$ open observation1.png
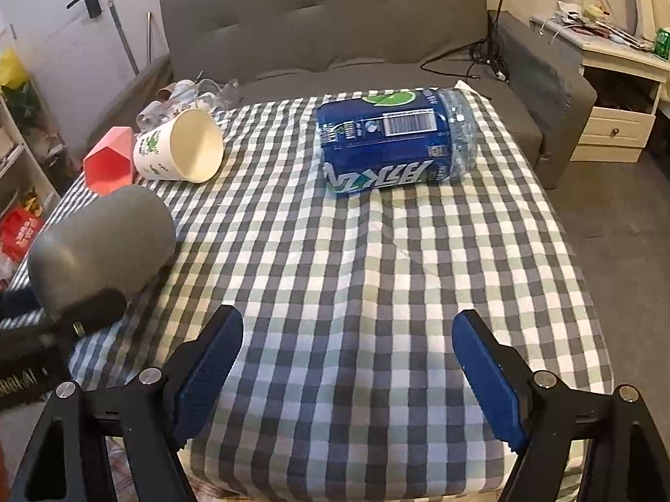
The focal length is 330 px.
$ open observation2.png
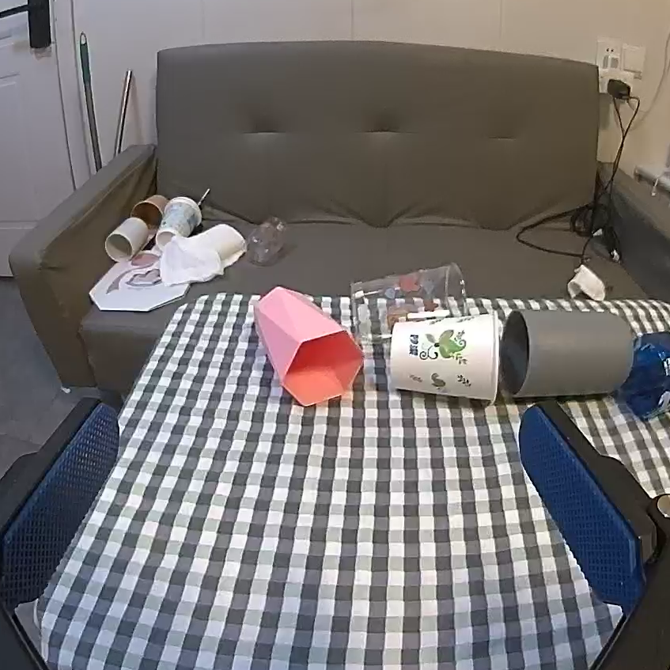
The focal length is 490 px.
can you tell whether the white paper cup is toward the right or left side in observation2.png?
right
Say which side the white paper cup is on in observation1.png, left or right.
left
